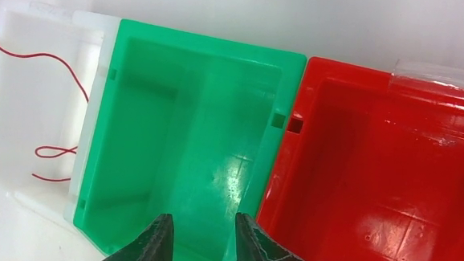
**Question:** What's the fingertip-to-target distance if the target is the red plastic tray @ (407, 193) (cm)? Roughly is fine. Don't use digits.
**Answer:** Fifteen centimetres.

